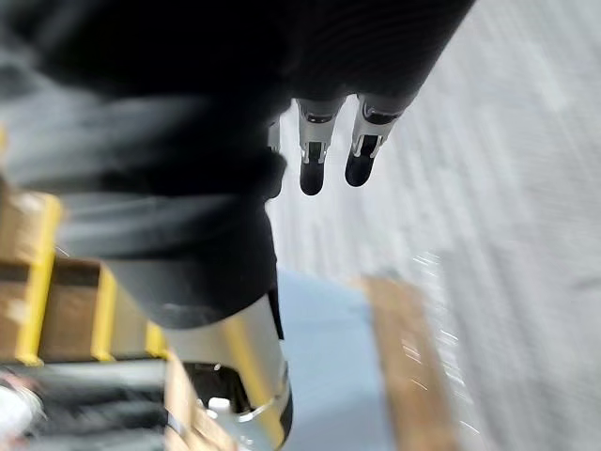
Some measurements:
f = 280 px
Work out how far the spot at 337,235 is from the spot at 351,208. Answer in metres. Leave out the unit.
Answer:
0.11
From where this photo was taken, how far away is the spot at 232,300? Answer in metres. Leave out the unit.
Answer:
0.08
Work out how far the spot at 556,301 is from the camera's viewpoint. Answer in metres. Leave out the unit.
Answer:
0.46
Give the 3D distance separating the spot at 366,315 and the spot at 556,301. Answer in metres. Leave out the unit.
Answer:
0.31
Tell me if the spot at 337,235 is farther away than the spot at 462,156.
Answer:
Yes.
Estimate depth: the spot at 187,332. Answer in metres. Leave out the unit.
Answer:
0.08
From where this photo was taken, how far away is the spot at 351,208? Answer in metres. Leave out the unit.
Answer:
0.91
